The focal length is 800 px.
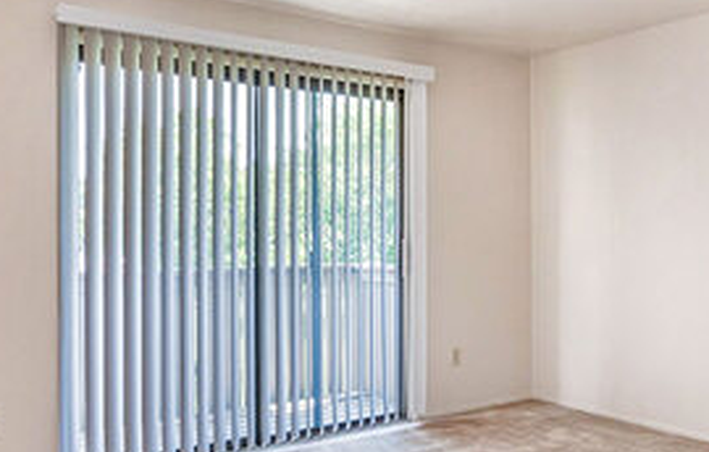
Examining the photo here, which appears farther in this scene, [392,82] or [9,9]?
[392,82]

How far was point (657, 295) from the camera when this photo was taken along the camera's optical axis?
4.75m

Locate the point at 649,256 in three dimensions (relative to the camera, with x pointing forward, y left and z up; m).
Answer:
(4.80, -1.86, -0.19)

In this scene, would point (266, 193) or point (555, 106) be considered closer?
point (266, 193)

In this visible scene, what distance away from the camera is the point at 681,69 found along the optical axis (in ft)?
14.9

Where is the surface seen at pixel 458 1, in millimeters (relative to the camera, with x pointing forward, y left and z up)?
(4391, -588, 1254)

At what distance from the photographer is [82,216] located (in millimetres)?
4233

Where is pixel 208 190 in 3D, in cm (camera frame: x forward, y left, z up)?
(448, 72, 20)

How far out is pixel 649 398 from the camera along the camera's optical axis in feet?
15.8

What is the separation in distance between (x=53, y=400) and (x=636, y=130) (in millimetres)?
3527

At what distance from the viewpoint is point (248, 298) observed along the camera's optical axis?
4643 millimetres

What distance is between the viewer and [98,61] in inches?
166

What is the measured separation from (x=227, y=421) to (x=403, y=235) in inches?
60.1

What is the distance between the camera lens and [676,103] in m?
4.57

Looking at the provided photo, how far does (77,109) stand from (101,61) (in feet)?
0.85

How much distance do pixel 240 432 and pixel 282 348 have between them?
0.49 metres

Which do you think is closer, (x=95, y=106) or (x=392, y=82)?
(x=95, y=106)

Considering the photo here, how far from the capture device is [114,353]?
429cm

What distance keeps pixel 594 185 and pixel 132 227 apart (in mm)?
2841

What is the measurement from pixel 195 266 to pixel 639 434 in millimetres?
2712

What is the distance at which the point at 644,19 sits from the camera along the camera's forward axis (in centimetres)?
457
